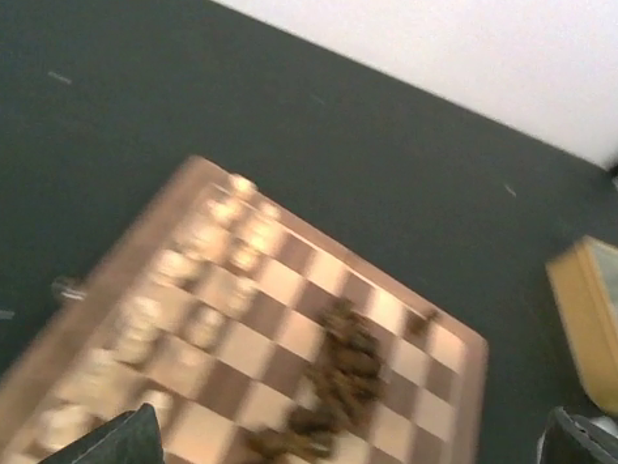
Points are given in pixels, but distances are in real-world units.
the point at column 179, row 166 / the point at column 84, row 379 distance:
8 in
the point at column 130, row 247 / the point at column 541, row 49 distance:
25 in
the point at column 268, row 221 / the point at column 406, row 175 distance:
9 in
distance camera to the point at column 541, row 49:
28 in
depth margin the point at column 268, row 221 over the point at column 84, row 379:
5 in
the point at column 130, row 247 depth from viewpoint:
13 in
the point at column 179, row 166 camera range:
17 in
